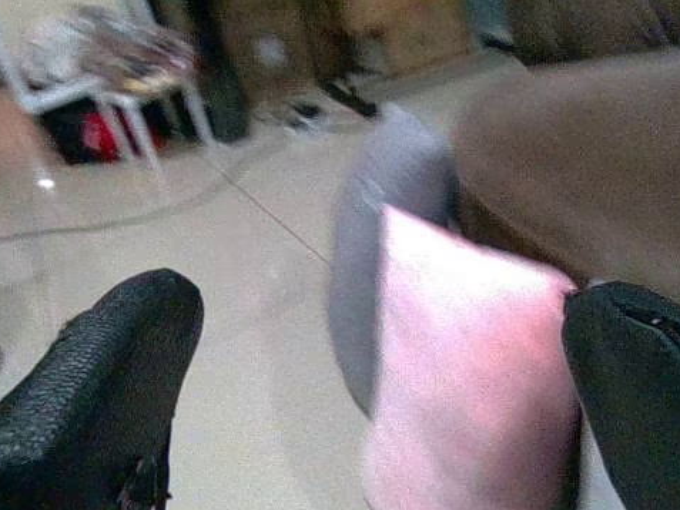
Work out how far the spot at x=93, y=448 is from the camera's viewpoint.
A) 179 mm
B) 64 mm
C) 107 mm
D) 38 mm
=> B
distance from camera to the spot at x=637, y=425?
A) 80 mm
B) 117 mm
=> A
How far off is the pink pillow at x=472, y=403 from whoever took this picture?
A) 251 mm
B) 129 mm
C) 940 mm
D) 485 mm
=> D
Out of the spot at x=422, y=398 and the spot at x=351, y=274, which is closer in?
A) the spot at x=351, y=274
B) the spot at x=422, y=398
=> B
